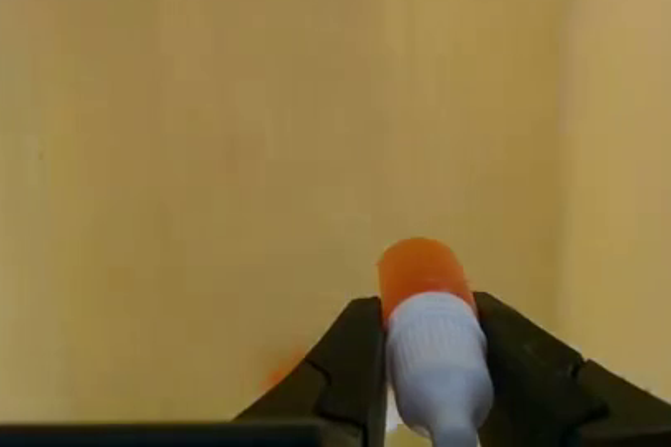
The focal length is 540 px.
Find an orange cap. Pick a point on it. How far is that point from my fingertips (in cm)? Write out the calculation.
Where the fingertips would meet: at (425, 313), depth ≈ 10.9 cm
Orange cap: at (421, 268), depth ≈ 10.0 cm
Ahead = object depth - fingertip depth = 10.0 - 10.9 = -0.9 cm
Right of the fingertips ≈ -0.2 cm
Down from the fingertips ≈ -1.0 cm
Straight-line distance = √(ahead² + right² + down²) = √((-0.9)² + (-0.2)² + (-1.0)²) = 1.4 cm
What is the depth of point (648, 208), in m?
0.180
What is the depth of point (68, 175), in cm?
16.6
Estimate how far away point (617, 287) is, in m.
0.185
